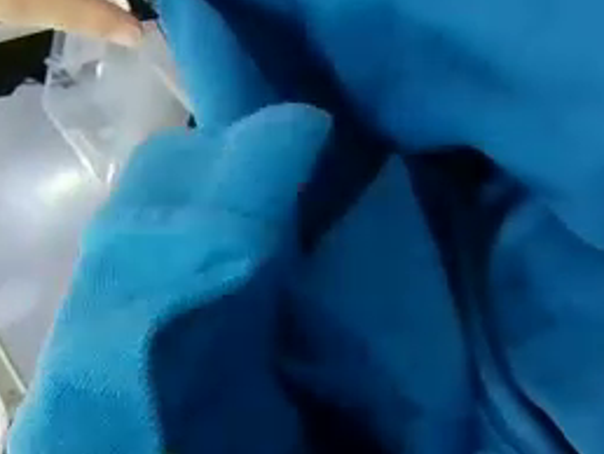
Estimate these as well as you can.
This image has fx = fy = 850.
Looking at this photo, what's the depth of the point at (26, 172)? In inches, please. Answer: About 117.9 in.
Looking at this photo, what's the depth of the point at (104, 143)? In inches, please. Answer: About 90.5 in.
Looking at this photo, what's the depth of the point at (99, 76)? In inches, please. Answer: About 92.9 in.
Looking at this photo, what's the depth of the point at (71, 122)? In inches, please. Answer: About 91.1 in.
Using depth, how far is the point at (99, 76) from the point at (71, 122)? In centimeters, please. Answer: About 16.3 cm.
